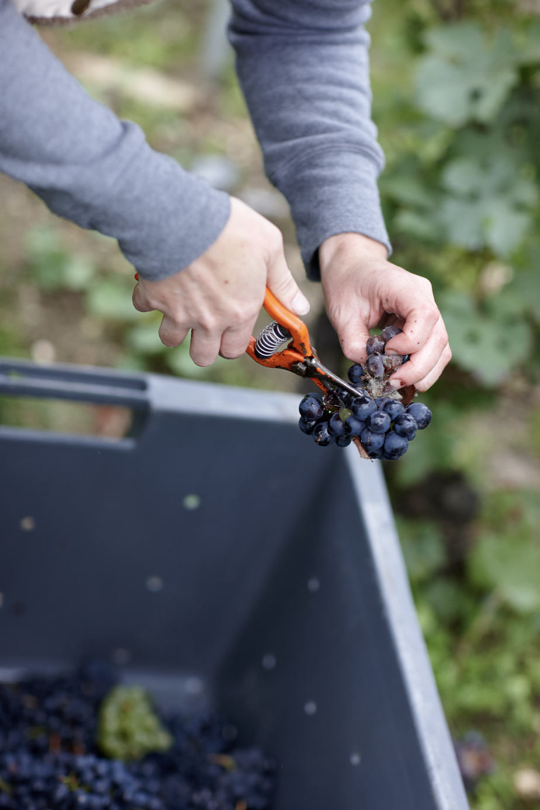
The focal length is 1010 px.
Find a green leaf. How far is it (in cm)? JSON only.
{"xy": [466, 73], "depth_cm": 99.7}
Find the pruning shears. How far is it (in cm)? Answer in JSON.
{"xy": [294, 350], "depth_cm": 62.7}
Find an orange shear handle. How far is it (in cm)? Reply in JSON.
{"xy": [291, 327], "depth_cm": 61.5}
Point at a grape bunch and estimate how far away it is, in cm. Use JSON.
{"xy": [367, 407], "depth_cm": 59.3}
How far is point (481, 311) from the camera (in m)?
1.079
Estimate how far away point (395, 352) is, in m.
0.607
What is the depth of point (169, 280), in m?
0.571
